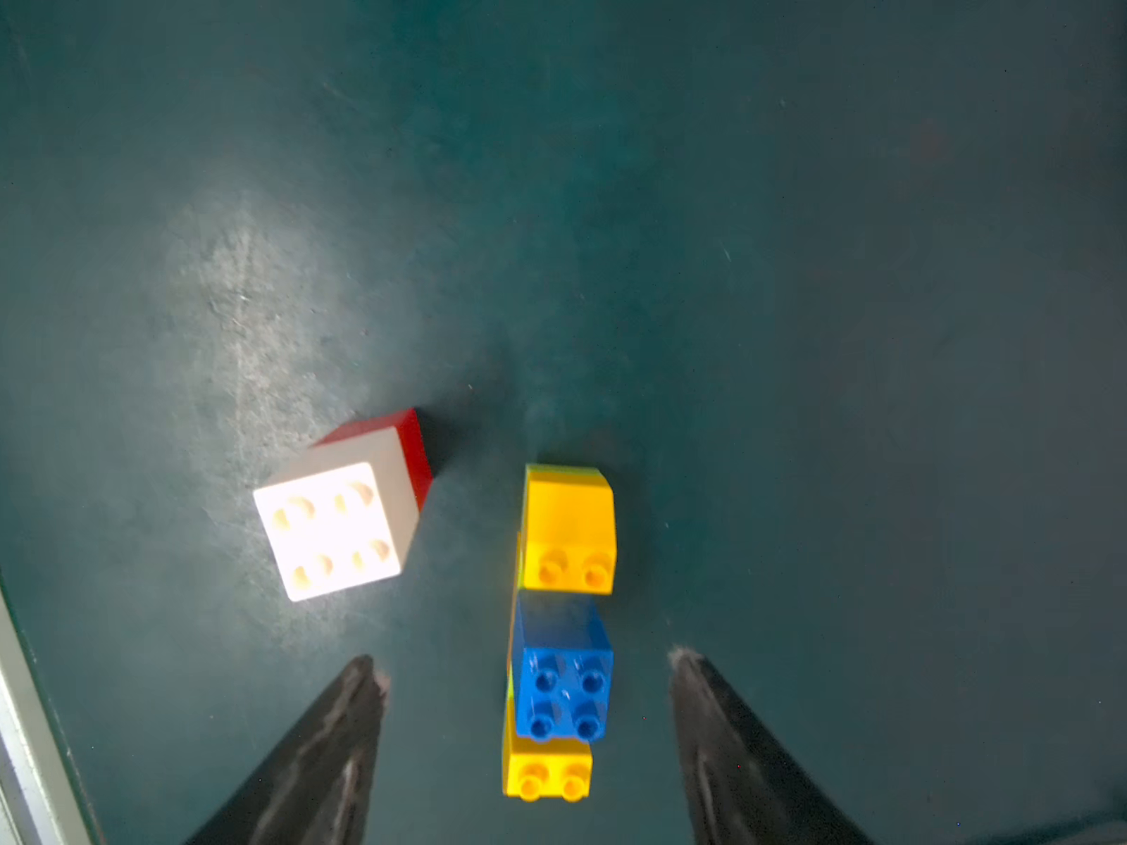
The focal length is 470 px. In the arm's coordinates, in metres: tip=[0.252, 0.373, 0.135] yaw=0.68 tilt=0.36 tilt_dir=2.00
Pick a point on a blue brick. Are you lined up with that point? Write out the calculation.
Blue brick: at (563, 649)
Spot straight below the gripper: (495, 505)
Offset right in the image ~ 0.020 m
Offset up in the image ~ -0.031 m
Image right, in the arm's axes = (cos(yaw), sin(yaw)) = (cos(0.68), sin(0.68)) = (0.778, 0.629)
Image up, in the arm's axes = (-sin(yaw), cos(yaw)) = (-0.629, 0.778)
Move = offset right * image right + offset up * image up = 0.020 * (0.778, 0.629) + (-0.031) * (-0.629, 0.778) = (0.035, -0.012) m
Goal = tip + move = (0.252, 0.373) + (0.035, -0.012) = (0.287, 0.361) m
Distance to move = sqrt(0.035**2 + (-0.012)**2) = 0.037 m
Lined up (within 0.02 m)? 0.037 >= 0.02, so no
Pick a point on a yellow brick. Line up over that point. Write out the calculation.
Yellow brick: at (568, 494)
Spot straight below the gripper: (495, 505)
Offset right in the image ~ 0.025 m
Offset up in the image ~ 0.015 m
Image right, in the arm's axes = (cos(yaw), sin(yaw)) = (cos(0.68), sin(0.68)) = (0.778, 0.629)
Image up, in the arm's axes = (-sin(yaw), cos(yaw)) = (-0.629, 0.778)
Move = offset right * image right + offset up * image up = 0.025 * (0.778, 0.629) + 0.015 * (-0.629, 0.778) = (0.010, 0.027) m
Goal = tip + move = (0.252, 0.373) + (0.010, 0.027) = (0.262, 0.400) m
Distance to move = sqrt(0.010**2 + 0.027**2) = 0.029 m
Already lined up (within 0.02 m)? 0.029 >= 0.02, so no
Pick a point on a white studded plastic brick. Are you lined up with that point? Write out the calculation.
White studded plastic brick: at (337, 508)
Spot straight below the gripper: (495, 505)
Offset right in the image ~ -0.047 m
Offset up in the image ~ 0.024 m
Image right, in the arm's axes = (cos(yaw), sin(yaw)) = (cos(0.68), sin(0.68)) = (0.778, 0.629)
Image up, in the arm's axes = (-sin(yaw), cos(yaw)) = (-0.629, 0.778)
Move = offset right * image right + offset up * image up = -0.047 * (0.778, 0.629) + 0.024 * (-0.629, 0.778) = (-0.052, -0.011) m
Goal = tip + move = (0.252, 0.373) + (-0.052, -0.011) = (0.200, 0.362) m
Distance to move = sqrt((-0.052)**2 + (-0.011)**2) = 0.053 m
Lined up (within 0.02 m)? 0.053 >= 0.02, so no
